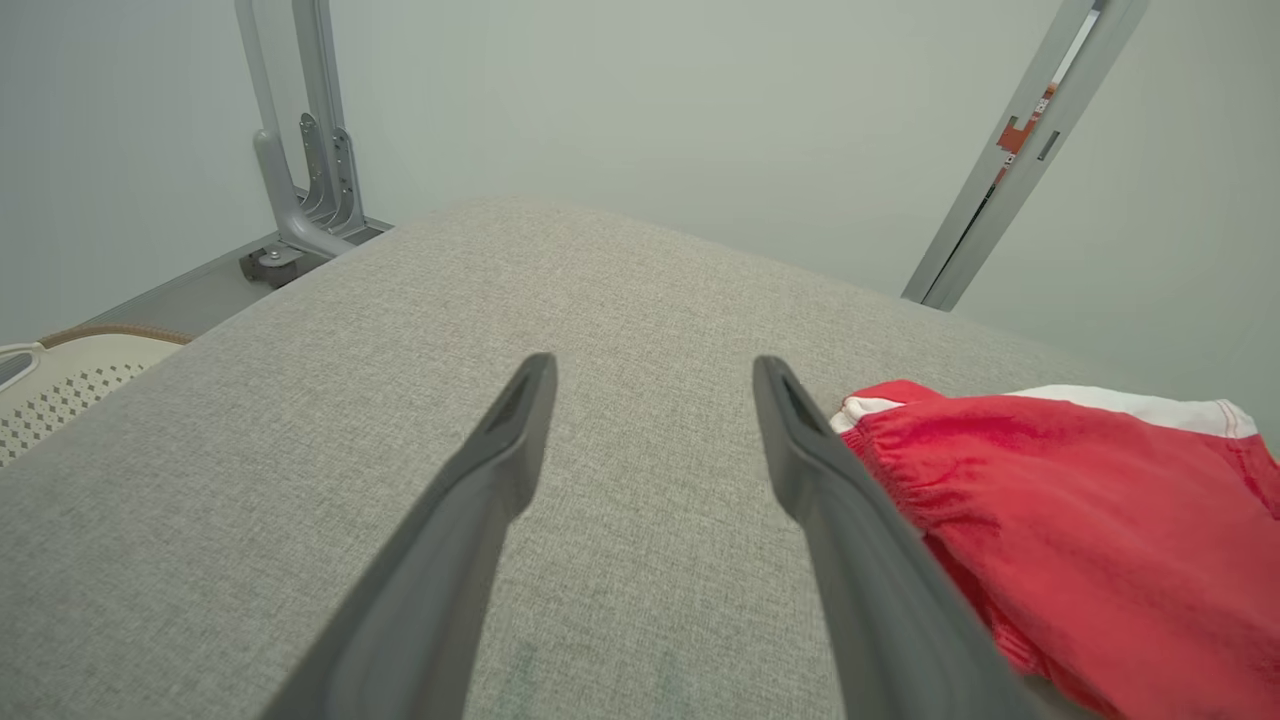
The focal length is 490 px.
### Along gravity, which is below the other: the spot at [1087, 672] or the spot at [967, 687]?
spot at [1087, 672]

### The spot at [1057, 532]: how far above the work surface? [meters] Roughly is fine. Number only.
0.04

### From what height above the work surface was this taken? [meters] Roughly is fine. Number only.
0.19

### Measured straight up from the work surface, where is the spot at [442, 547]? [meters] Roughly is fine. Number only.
0.12

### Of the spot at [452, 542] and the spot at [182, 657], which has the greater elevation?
spot at [452, 542]

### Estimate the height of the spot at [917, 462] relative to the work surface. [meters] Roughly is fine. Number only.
0.04

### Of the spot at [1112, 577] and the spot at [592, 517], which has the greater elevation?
spot at [1112, 577]

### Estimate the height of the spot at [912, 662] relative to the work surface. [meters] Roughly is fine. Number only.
0.13

